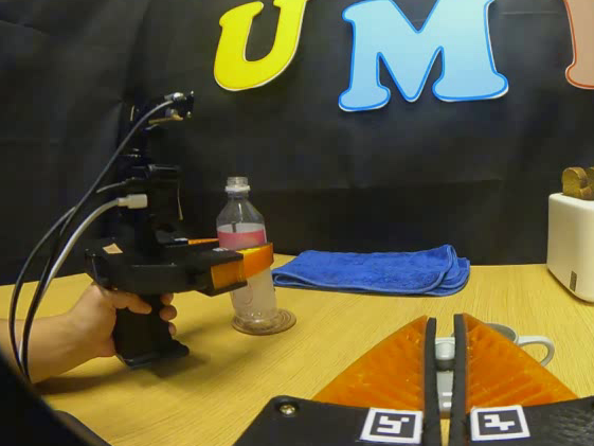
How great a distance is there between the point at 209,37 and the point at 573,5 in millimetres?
929

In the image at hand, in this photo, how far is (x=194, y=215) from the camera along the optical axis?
911 mm

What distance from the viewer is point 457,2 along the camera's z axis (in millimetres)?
497

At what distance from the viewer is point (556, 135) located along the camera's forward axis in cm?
45.8

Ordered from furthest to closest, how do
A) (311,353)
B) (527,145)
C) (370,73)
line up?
(370,73)
(527,145)
(311,353)

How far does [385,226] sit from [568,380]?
0.49 meters

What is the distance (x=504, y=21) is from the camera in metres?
0.46

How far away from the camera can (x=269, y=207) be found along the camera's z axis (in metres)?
0.80

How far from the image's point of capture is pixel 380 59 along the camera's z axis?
1.985 ft

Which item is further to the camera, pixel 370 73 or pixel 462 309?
pixel 370 73

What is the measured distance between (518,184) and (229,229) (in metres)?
0.50

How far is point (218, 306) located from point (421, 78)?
596 millimetres

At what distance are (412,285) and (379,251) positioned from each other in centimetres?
18.1

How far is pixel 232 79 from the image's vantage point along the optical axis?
0.78m

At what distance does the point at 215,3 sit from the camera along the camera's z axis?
0.81 metres

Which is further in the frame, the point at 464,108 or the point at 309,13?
the point at 309,13

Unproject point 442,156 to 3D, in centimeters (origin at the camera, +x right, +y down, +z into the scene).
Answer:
(26.8, -14.1, 57.6)

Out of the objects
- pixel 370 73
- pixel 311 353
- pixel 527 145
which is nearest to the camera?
pixel 311 353

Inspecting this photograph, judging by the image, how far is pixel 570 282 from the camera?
14.19 inches

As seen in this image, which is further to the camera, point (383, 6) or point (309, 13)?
point (309, 13)

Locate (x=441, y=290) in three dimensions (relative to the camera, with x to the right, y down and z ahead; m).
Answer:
(0.218, 0.128, 0.495)

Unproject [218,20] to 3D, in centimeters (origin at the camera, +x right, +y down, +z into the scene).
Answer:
(-29.1, -60.6, 80.3)

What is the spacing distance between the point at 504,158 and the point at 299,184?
0.43 meters
